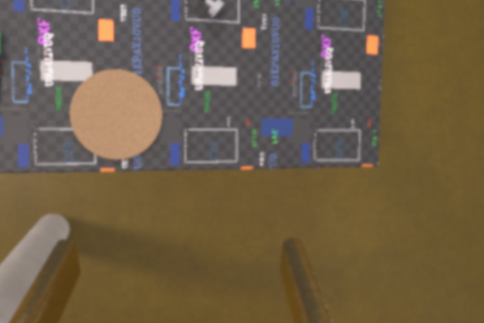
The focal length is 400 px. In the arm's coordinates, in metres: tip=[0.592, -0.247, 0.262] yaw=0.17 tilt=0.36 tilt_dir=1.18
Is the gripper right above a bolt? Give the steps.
Bolt: at (210, 3)
Where the gripper would land: (144, 167)
Gap right in the image ~ 0.073 m
Gap up in the image ~ 0.177 m
Image right, in the arm's axes = (cos(yaw), sin(yaw)) = (cos(0.17), sin(0.17)) = (0.986, 0.169)
Image up, in the arm's axes = (-sin(yaw), cos(yaw)) = (-0.169, 0.986)
Move = gap right * image right + gap up * image up = 0.073 * (0.986, 0.169) + 0.177 * (-0.169, 0.986) = (0.042, 0.187) m
Target = tip + move = (0.592, -0.247) + (0.042, 0.187) = (0.634, -0.060) m
Distance to move = sqrt(0.042**2 + 0.187**2) = 0.192 m
Lined up (within 0.02 m)? 0.192 >= 0.02, so no
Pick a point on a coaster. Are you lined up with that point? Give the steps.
Coaster: at (116, 113)
Where the gripper would land: (144, 167)
Gap right in the image ~ -0.028 m
Gap up in the image ~ 0.059 m
Image right, in the arm's axes = (cos(yaw), sin(yaw)) = (cos(0.17), sin(0.17)) = (0.986, 0.169)
Image up, in the arm's axes = (-sin(yaw), cos(yaw)) = (-0.169, 0.986)
Move = gap right * image right + gap up * image up = -0.028 * (0.986, 0.169) + 0.059 * (-0.169, 0.986) = (-0.038, 0.053) m
Target = tip + move = (0.592, -0.247) + (-0.038, 0.053) = (0.554, -0.194) m
Distance to move = sqrt((-0.038)**2 + 0.053**2) = 0.065 m
Lined up (within 0.02 m)? 0.065 >= 0.02, so no
